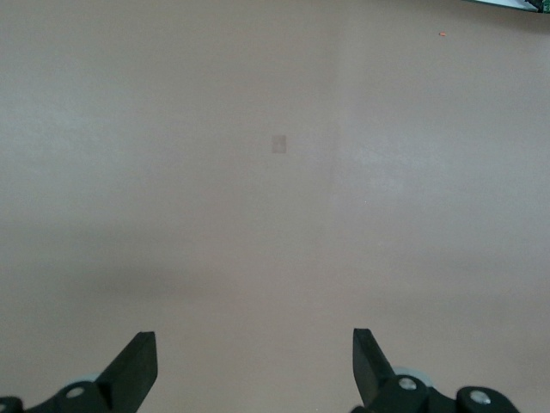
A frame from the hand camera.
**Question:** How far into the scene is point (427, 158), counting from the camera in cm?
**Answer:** 57.8 cm

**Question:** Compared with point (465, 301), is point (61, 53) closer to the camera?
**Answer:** Yes

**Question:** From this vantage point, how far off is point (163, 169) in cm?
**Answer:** 54.3 cm

